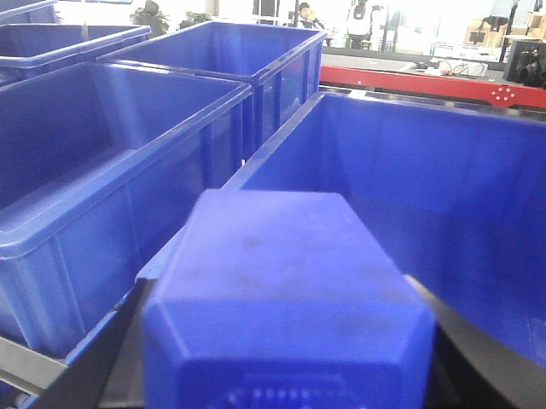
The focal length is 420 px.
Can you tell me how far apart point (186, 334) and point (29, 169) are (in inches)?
30.11

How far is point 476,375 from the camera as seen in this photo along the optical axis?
0.071 metres

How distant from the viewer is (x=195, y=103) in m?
0.761

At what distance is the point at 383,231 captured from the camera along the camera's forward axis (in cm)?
62.1

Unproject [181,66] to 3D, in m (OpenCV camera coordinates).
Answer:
(-0.233, -0.313, 1.065)

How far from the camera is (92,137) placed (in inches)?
32.60

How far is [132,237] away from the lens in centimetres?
48.7

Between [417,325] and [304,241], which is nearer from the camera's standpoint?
[417,325]

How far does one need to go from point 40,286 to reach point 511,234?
0.603 metres

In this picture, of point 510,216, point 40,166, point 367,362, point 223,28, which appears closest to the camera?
point 367,362

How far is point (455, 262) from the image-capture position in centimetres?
56.3

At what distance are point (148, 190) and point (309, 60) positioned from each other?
2.103ft

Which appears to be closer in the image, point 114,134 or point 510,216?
point 510,216

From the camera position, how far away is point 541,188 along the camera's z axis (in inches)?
22.22

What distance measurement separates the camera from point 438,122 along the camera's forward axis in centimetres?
60.9

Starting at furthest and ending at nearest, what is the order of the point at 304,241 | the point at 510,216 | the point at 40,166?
1. the point at 40,166
2. the point at 510,216
3. the point at 304,241

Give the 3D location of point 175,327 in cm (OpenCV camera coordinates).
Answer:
(-1.5, 2.1, 6.4)

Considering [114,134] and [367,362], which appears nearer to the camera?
[367,362]

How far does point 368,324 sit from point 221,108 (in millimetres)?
572

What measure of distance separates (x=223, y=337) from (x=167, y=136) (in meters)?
0.471

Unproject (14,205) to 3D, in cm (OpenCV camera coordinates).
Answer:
(-41.5, 2.8, 67.7)

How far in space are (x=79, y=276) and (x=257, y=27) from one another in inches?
35.58

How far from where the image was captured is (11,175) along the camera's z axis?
0.684m
